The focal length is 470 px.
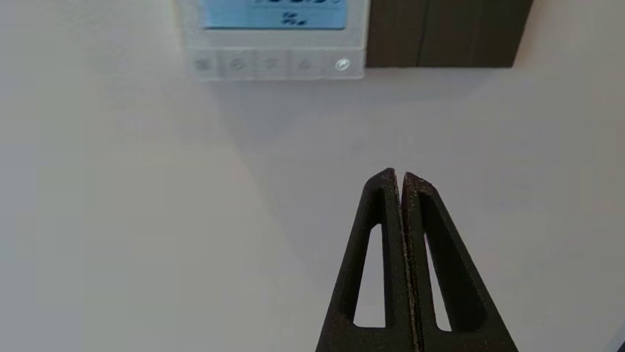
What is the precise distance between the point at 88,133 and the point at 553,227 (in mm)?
324

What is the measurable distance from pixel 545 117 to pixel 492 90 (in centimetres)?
4.6

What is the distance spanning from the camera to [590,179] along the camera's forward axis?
1.057ft

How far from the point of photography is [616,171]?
322mm

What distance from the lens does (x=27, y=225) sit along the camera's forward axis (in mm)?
287

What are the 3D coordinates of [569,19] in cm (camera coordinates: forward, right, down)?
(24.6, 14.0, -8.6)

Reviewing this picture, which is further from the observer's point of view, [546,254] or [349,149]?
[546,254]

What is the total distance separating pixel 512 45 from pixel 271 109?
0.130 metres

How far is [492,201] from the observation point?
32.4 cm

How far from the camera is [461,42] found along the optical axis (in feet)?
0.741

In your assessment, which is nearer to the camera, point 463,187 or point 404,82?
point 404,82

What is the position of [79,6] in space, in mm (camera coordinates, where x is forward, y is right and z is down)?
(220, -101, -74)

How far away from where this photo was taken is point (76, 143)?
10.25 inches

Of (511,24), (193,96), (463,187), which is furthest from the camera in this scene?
(463,187)

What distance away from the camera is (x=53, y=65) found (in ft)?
0.770

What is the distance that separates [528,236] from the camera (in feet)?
1.155

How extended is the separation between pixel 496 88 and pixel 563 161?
8.8 centimetres

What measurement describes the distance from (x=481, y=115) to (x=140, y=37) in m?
0.190

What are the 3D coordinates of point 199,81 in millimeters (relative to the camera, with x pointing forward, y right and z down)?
(250, -57, -48)

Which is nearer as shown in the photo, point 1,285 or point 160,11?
point 160,11

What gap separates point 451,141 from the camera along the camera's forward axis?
287 millimetres

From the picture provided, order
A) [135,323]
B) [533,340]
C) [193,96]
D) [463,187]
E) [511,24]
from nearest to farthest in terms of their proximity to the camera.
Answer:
[511,24] → [193,96] → [463,187] → [135,323] → [533,340]
